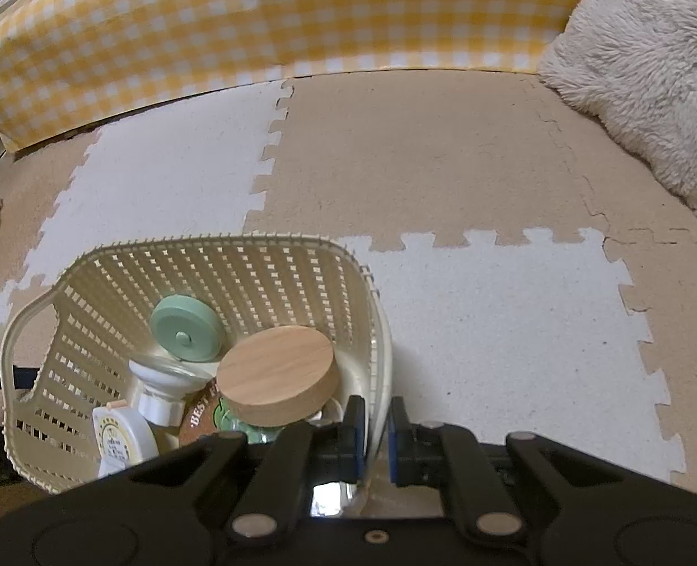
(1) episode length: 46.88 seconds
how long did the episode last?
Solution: it lasted 46.88 seconds.
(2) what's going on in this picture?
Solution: a black gripper is gripping or hovering at the edge of a cream plastic basket holding a few containers, on a floor of beige and white foam mats.
(3) Can you see whether the wooden lid near (278, 375) or pixel (150, 42) is farther from the camera?
Solution: pixel (150, 42)
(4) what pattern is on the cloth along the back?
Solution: it has a yellow and white gingham check.
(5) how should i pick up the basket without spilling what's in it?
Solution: lift it slowly by its handles and keep it level.
